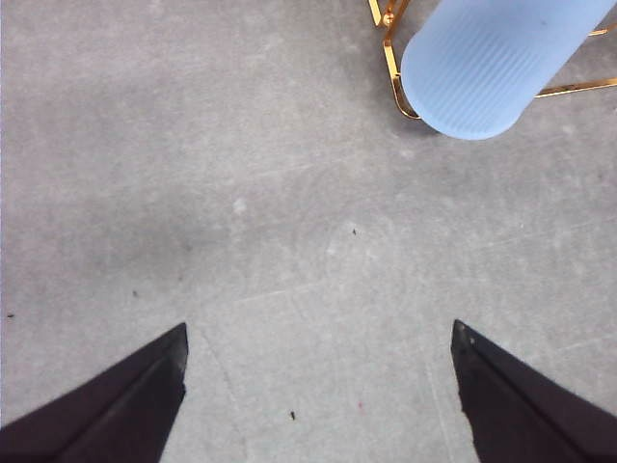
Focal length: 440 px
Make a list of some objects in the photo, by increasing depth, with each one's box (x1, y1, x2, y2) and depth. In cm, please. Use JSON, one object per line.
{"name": "light blue cylinder", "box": [401, 0, 617, 140], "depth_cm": 23.2}
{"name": "gold wire rack", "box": [368, 0, 617, 120], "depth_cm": 31.2}

